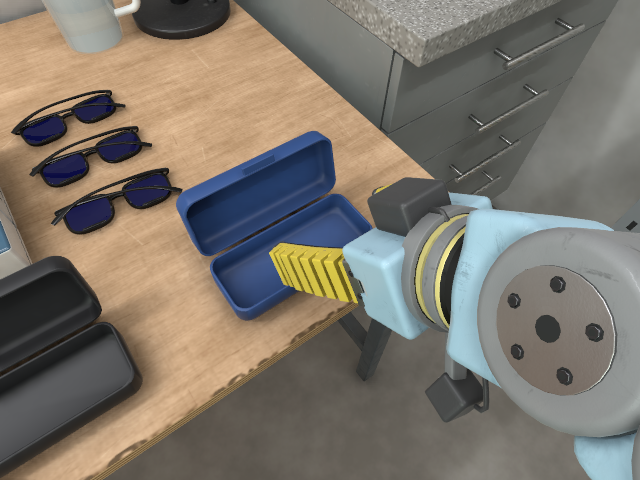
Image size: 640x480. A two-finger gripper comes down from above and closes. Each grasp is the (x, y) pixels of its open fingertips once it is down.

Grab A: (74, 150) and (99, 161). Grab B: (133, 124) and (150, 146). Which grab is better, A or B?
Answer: A

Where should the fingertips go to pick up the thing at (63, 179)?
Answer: [[87, 142], [97, 166]]

